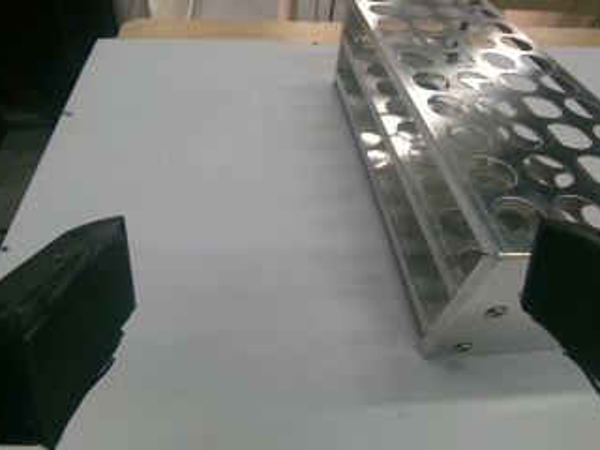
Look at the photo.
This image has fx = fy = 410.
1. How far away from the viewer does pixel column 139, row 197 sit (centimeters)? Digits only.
23.4
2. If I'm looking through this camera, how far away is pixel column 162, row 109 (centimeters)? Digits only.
29.6
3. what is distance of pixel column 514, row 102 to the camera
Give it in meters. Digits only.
0.196
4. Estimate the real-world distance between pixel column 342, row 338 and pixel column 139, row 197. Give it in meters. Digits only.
0.140
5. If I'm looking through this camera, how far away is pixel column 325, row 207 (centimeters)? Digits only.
24.2
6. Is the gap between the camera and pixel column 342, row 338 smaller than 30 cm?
Yes.
